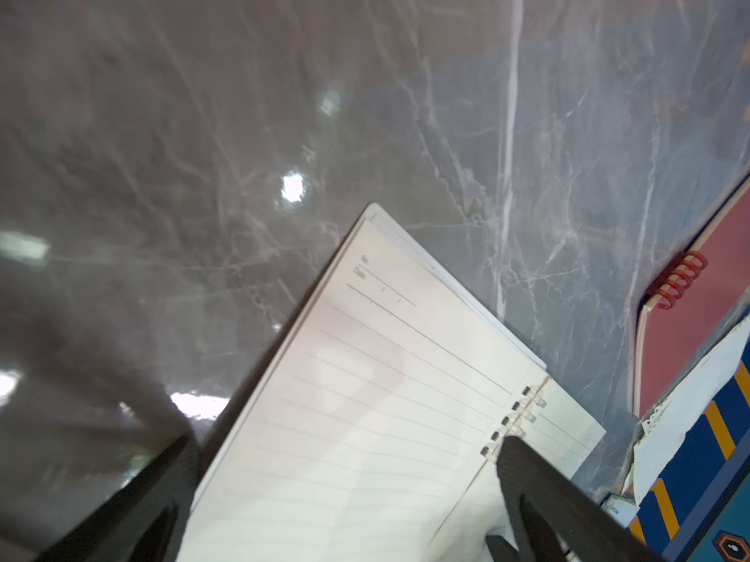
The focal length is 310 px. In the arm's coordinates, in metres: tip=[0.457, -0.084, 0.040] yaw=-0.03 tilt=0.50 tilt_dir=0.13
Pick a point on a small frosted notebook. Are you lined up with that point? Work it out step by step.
Small frosted notebook: pixel (399, 385)
Going straight down, the gripper lands at: (321, 403)
Error right in the image ≈ 0.035 m
Error up in the image ≈ -0.006 m, after correcting for the viewing angle (in raw pixels, the point is above the landing spot)
Image right, in the arm's axes = (cos(yaw), sin(yaw)) = (cos(-0.03), sin(-0.03)) = (1.000, -0.030)
Image up, in the arm's axes = (-sin(yaw), cos(yaw)) = (0.030, 1.000)
Move = error right × image right + error up × image up = 0.035 × (1.000, -0.030) + (-0.006) × (0.030, 1.000) = (0.035, -0.007) m
Goal = tip + move = (0.457, -0.084) + (0.035, -0.007) = (0.492, -0.091) m
Distance to move = √(0.035² + (-0.007)²) = 0.036 m
Lined up (within 0.02 m)? 0.036 ≥ 0.02, so no
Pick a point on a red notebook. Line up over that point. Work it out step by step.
Red notebook: pixel (705, 301)
Going straight down, the gripper lands at: (321, 403)
Error right in the image ≈ 0.387 m
Error up in the image ≈ -0.051 m, after correcting for the viewing angle (in raw pixels, the point is above the landing spot)
Image right, in the arm's axes = (cos(yaw), sin(yaw)) = (cos(-0.03), sin(-0.03)) = (1.000, -0.030)
Image up, in the arm's axes = (-sin(yaw), cos(yaw)) = (0.030, 1.000)
Move = error right × image right + error up × image up = 0.387 × (1.000, -0.030) + (-0.051) × (0.030, 1.000) = (0.385, -0.063) m
Goal = tip + move = (0.457, -0.084) + (0.385, -0.063) = (0.842, -0.147) m
Distance to move = √(0.385² + (-0.063)²) = 0.390 m
Lined up to begin with (within 0.02 m)? 0.390 ≥ 0.02, so no
